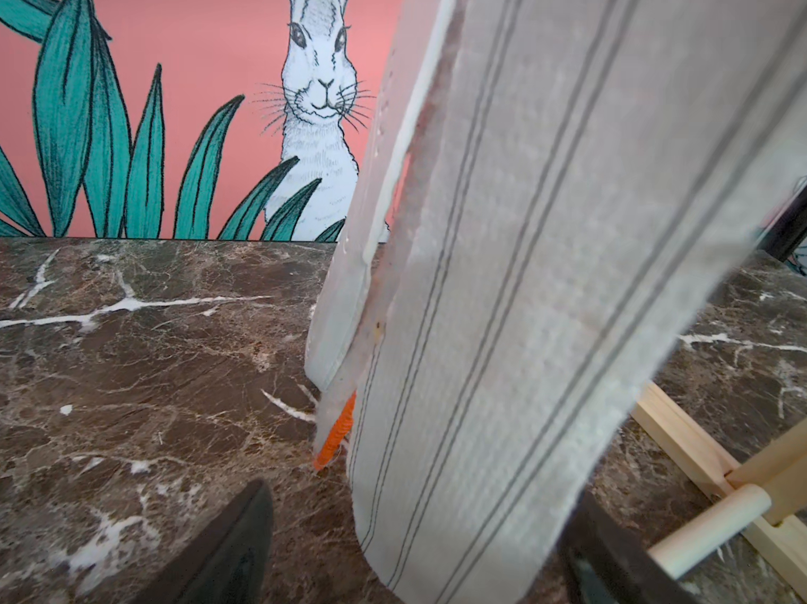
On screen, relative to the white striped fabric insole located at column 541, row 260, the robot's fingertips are lower.
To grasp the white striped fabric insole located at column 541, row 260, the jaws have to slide right.
